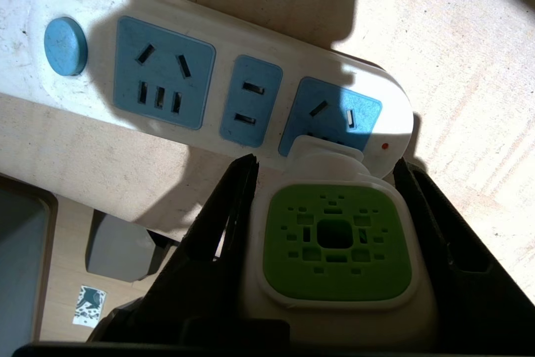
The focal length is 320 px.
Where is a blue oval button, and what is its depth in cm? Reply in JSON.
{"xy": [64, 37], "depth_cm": 13.6}
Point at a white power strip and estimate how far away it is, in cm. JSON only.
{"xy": [18, 75], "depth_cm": 14.8}
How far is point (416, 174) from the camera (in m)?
0.12
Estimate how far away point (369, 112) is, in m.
0.14
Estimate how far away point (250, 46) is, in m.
0.13
